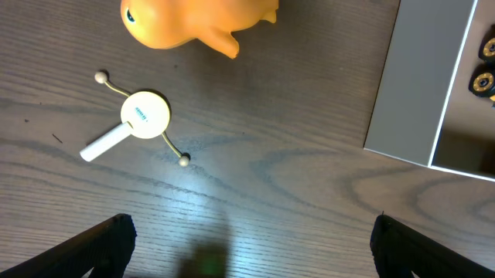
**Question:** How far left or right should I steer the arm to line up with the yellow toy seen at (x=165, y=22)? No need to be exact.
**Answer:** Best guess: 7 centimeters left.

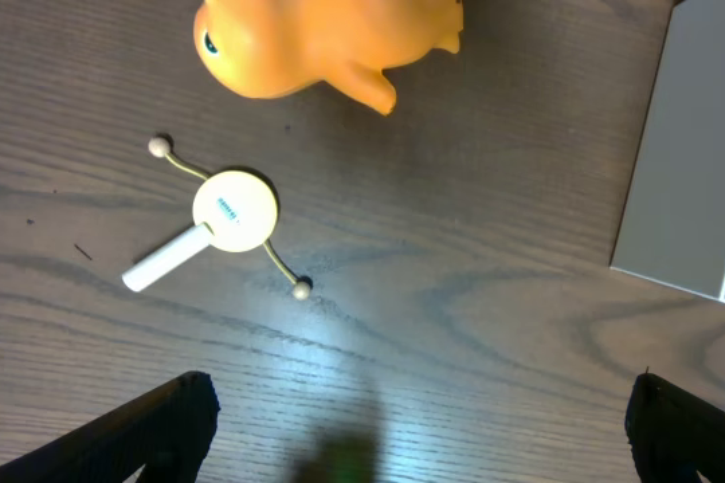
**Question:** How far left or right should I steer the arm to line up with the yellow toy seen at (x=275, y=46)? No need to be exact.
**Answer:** Best guess: 7 centimeters left.

